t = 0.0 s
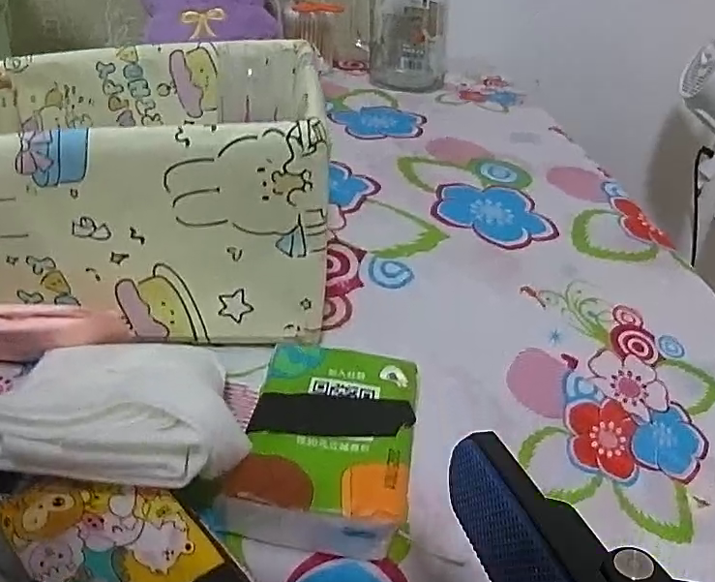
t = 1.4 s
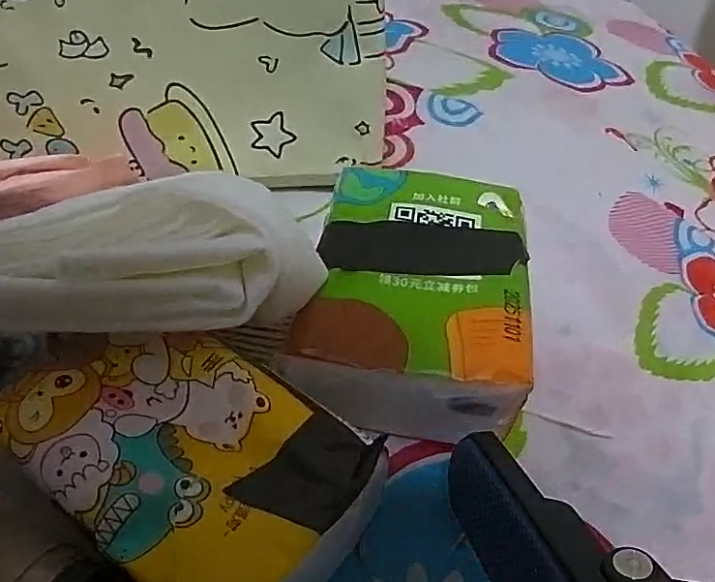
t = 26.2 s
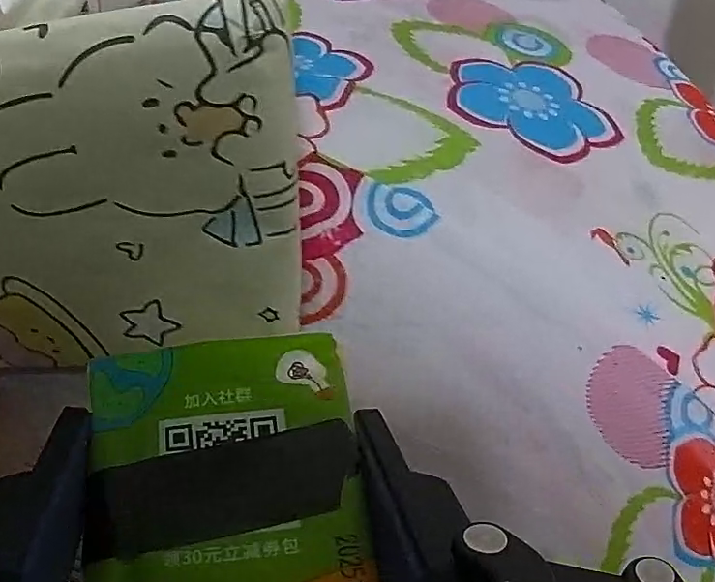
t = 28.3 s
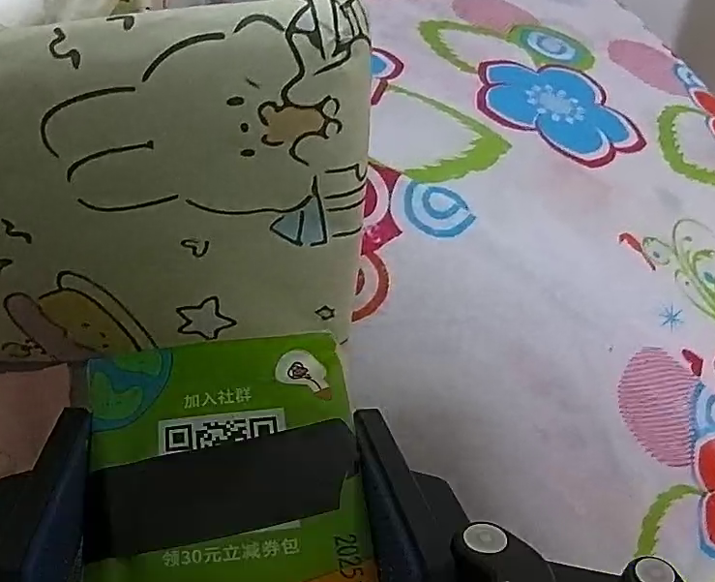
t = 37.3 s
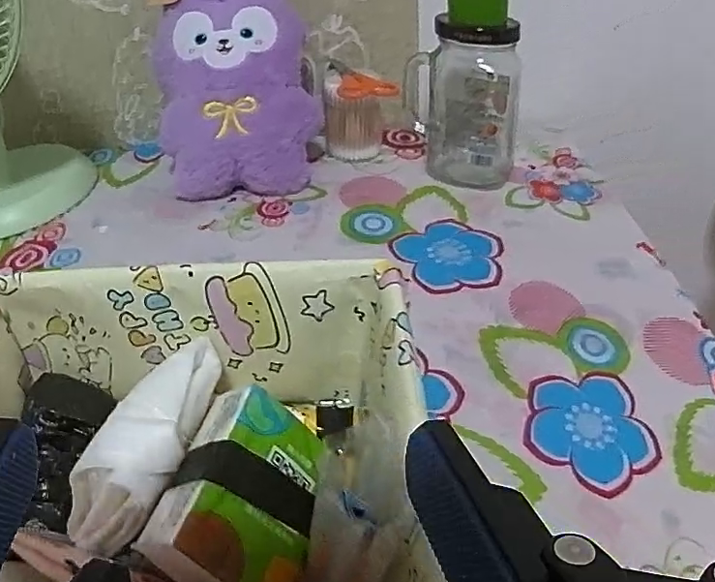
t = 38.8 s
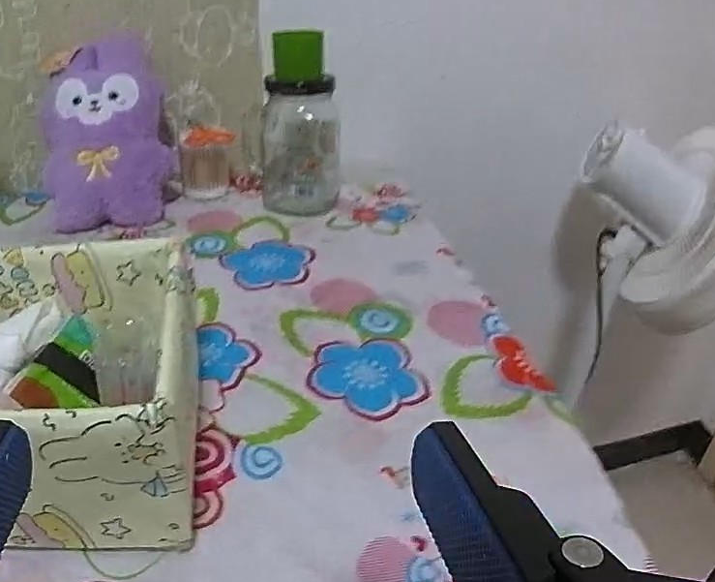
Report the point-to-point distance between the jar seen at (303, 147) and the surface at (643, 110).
0.57 m

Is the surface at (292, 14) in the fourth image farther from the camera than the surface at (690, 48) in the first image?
no

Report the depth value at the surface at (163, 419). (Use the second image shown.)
0.10 m

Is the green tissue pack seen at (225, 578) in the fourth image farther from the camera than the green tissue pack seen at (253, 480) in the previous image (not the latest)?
no

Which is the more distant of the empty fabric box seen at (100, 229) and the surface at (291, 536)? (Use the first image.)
the empty fabric box seen at (100, 229)

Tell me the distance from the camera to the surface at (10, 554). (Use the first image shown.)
0.14 m

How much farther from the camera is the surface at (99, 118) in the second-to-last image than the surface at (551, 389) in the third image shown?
0.42 m

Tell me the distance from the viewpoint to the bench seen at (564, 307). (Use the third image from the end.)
0.18 m

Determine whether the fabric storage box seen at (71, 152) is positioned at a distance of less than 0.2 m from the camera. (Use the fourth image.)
yes

